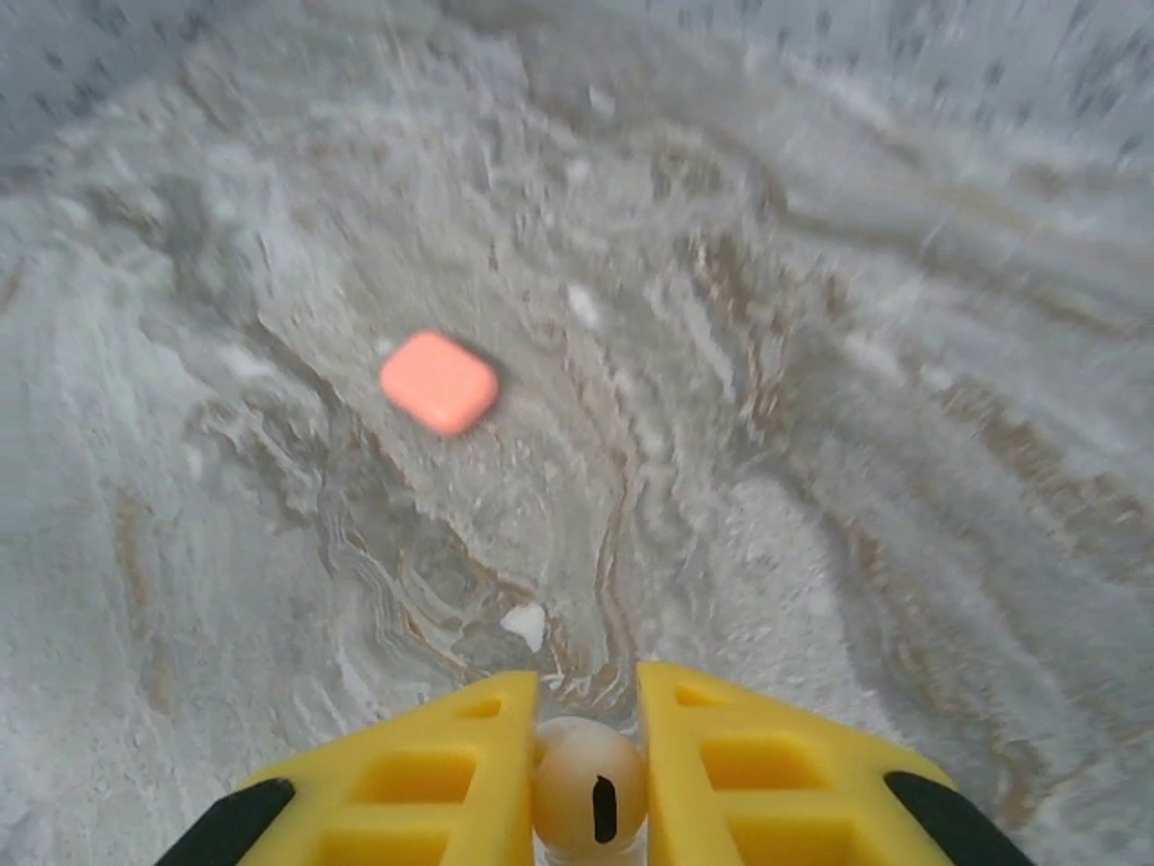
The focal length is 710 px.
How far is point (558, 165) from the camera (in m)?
0.456
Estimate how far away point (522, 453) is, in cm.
35.3
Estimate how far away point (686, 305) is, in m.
0.390
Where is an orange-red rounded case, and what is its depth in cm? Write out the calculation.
Position in the image: (439, 381)
Edges: (416, 419), (465, 345)
Span in pixels = √((465 - 416)² + (419 - 345)²) = 89 px
Actual span ≈ 4.6 cm
Depth = focal length × actual span / span in pixels = 710 × 4.6 / 89 = 36.7 cm
